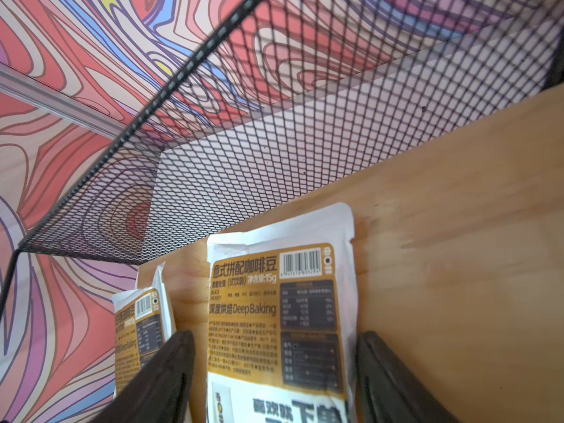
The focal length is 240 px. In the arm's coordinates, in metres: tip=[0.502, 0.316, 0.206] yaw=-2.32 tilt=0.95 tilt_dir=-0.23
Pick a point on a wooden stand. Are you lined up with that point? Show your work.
Wooden stand: pixel (491, 241)
Going straight down, the gripper lands at: (286, 345)
Error right in the picture: about 0.074 m
Error up in the picture: about 0.036 m
Picture right, in the arm's axes = (cos(yaw), sin(yaw)) = (cos(-2.32), sin(-2.32)) = (-0.681, -0.732)
Picture up, in the arm's axes = (-sin(yaw), cos(yaw)) = (0.732, -0.681)
Move = error right * picture right + error up * picture up = 0.074 * (-0.681, -0.732) + 0.036 * (0.732, -0.681) = (-0.024, -0.079) m
New position = tip + move = (0.502, 0.316) + (-0.024, -0.079) = (0.478, 0.237) m
Length of the move = sqrt((-0.024)^2 + (-0.079)^2) = 0.083 m
Lined up (within 0.02 m)? 0.083 >= 0.02, so no
